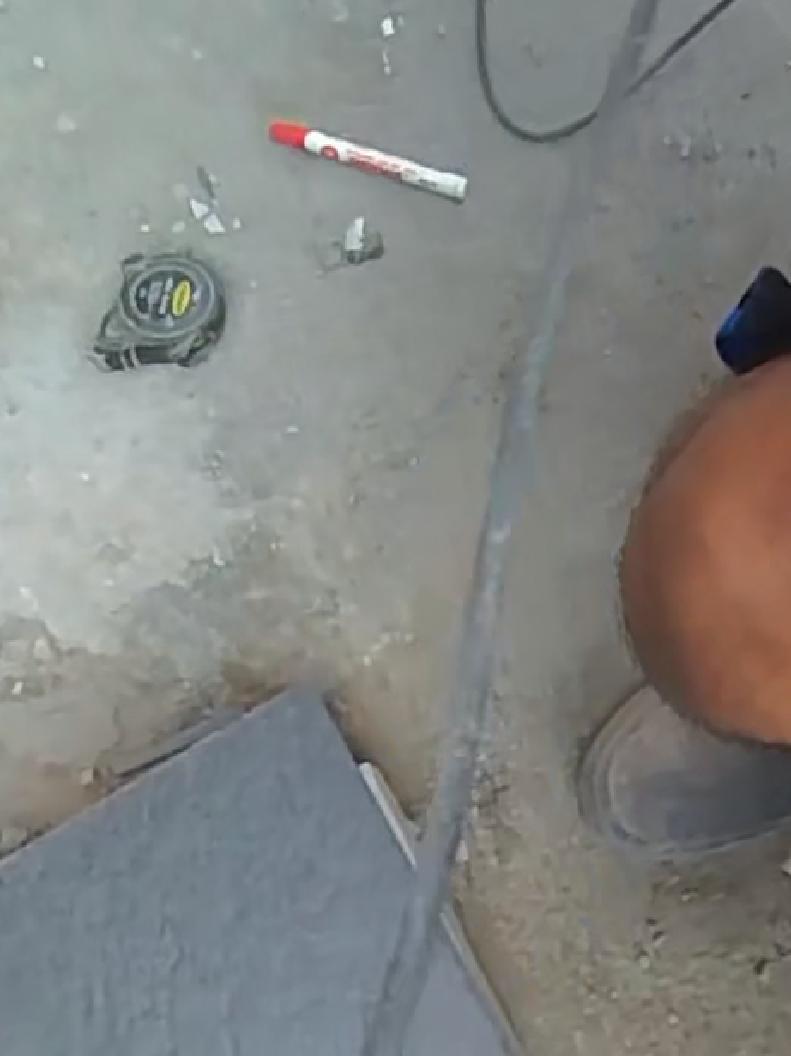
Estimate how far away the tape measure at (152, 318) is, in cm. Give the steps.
Opposite edges: (101, 321), (226, 321)
Actual size ≈ 8.2 cm
Size in the image = 226 - 101 = 125 px
Focal length ≈ 1160 px
Distance = focal length * actual size / size in the image = 1160 * 8.2 / 125 = 76.1 cm
